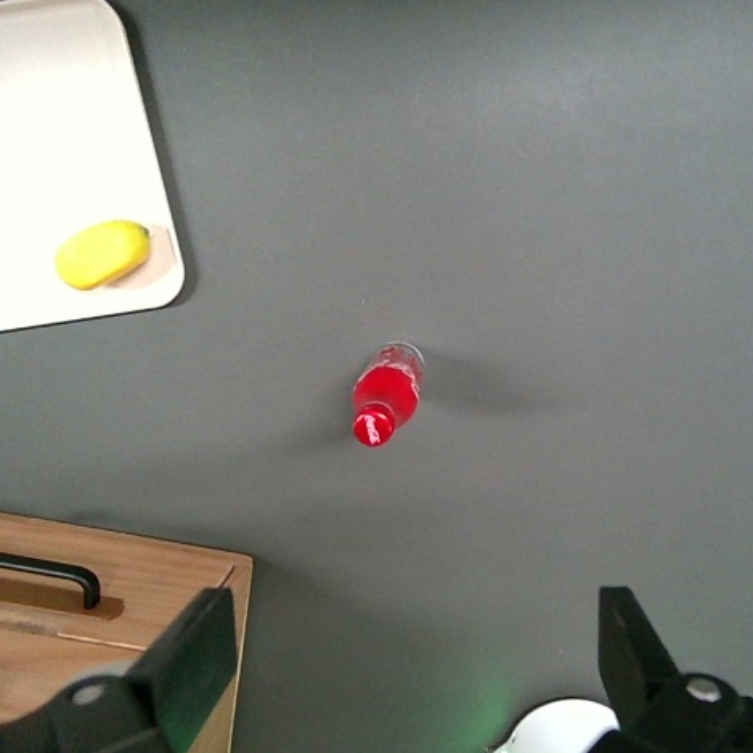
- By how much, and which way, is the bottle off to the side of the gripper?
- 3.7 centimetres left.
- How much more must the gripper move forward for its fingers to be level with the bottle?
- Approx. 29.8 centimetres.
